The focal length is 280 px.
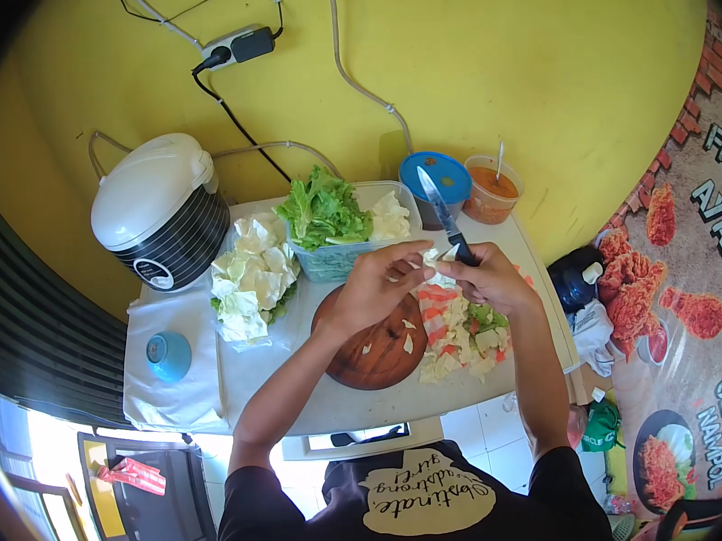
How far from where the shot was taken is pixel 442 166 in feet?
1.75

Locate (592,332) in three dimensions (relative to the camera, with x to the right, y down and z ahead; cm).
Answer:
(121.8, 33.5, 106.0)

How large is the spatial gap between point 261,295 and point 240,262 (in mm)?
61

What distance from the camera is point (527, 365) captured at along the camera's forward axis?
305 mm

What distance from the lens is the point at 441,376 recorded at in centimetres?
41.9

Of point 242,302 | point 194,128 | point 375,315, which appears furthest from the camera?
point 194,128

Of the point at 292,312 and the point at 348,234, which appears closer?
the point at 348,234

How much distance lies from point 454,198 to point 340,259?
25.8 centimetres

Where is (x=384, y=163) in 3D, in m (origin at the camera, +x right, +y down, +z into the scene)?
(0.058, -0.270, 0.662)

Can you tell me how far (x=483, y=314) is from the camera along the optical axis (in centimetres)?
44.6

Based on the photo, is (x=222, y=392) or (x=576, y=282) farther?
(x=576, y=282)

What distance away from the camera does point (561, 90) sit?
56.2 centimetres

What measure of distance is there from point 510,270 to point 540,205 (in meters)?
0.76

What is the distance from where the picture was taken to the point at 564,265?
1195mm

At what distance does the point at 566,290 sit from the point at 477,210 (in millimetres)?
1065

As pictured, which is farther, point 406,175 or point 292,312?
point 406,175

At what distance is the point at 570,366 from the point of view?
41.3 centimetres

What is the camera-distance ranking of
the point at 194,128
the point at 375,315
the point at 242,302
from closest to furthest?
the point at 375,315 < the point at 242,302 < the point at 194,128

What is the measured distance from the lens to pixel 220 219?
0.48 meters

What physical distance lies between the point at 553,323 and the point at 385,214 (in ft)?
1.35

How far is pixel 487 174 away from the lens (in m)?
0.60

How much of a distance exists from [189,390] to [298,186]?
1.312ft

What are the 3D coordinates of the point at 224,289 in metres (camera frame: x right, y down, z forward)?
(-0.224, 0.032, 0.415)
